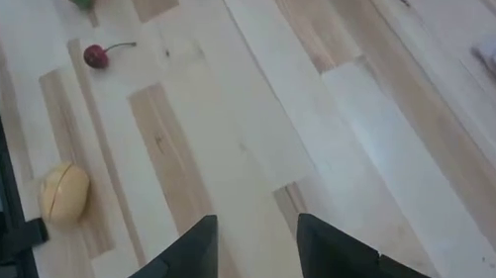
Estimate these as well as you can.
Which side of the photo, bottom or top, should a crop start from so that the thin stem at (x=133, y=44) disappears before the tan toy potato at (x=66, y=182)?
top
In a Cartesian frame with y pointing up over the image, would subtracting the y of the red strawberry at (x=95, y=56) from the y of the tan toy potato at (x=66, y=182) give a positive or negative number?
negative
